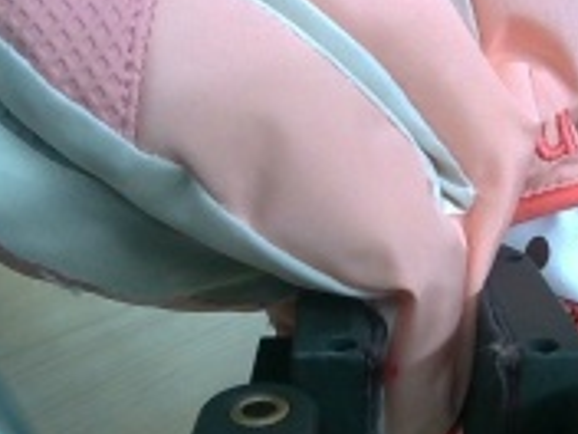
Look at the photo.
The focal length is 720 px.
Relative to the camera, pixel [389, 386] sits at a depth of 8 cm.
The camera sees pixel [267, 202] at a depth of 8 cm.
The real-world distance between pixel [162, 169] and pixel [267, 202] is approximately 1 cm.
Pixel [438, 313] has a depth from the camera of 8 cm.
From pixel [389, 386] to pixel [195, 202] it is 3 cm.
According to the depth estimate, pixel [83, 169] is 8 cm from the camera.
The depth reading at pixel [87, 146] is 7 cm.
